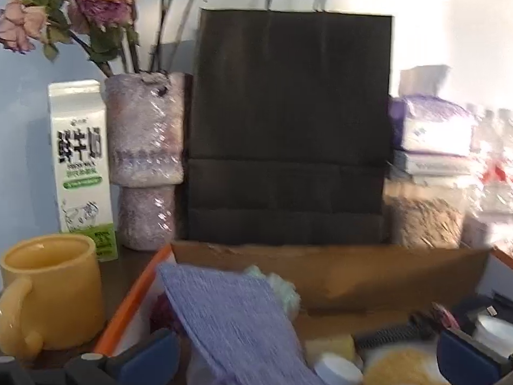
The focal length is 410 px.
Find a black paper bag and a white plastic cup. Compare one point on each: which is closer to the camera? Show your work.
Black paper bag: at (290, 131), depth ≈ 50.5 cm
White plastic cup: at (501, 334), depth ≈ 23.9 cm
Comparison: 23.9 < 50.5
Answer: white plastic cup
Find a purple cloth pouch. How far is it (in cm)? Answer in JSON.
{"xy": [247, 332], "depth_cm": 23.2}
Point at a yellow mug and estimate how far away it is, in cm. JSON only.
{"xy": [52, 288], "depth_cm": 27.8}
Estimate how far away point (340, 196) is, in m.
0.526
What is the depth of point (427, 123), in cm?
48.0
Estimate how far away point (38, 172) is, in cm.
59.7
